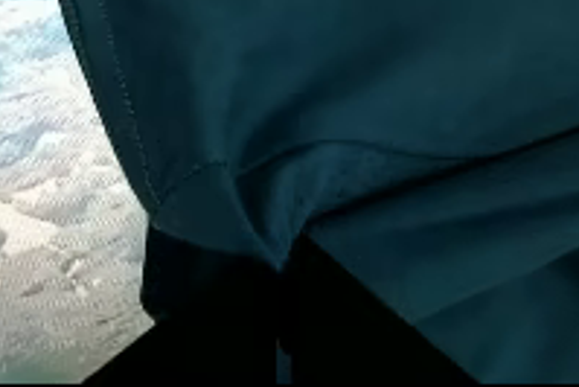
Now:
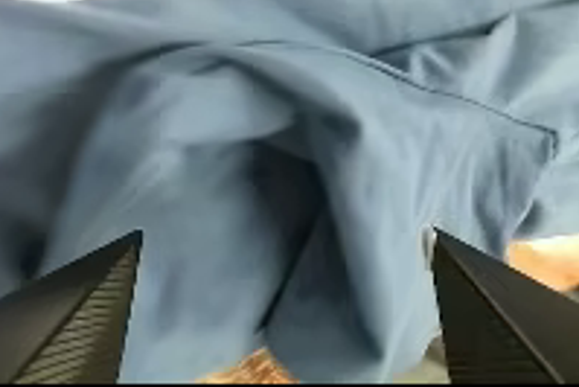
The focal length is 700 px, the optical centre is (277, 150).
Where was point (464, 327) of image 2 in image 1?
on the gripper
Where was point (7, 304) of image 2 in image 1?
on the gripper
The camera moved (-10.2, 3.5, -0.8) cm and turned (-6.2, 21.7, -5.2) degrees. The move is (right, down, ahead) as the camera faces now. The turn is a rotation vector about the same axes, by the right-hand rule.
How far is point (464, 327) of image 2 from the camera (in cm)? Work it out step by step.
Match in image 1: it moves with the camera, so can't triangulate
Depth by eye ≈ 12.4 cm
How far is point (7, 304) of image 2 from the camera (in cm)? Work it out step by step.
Match in image 1: it moves with the camera, so can't triangulate
Depth by eye ≈ 12.5 cm
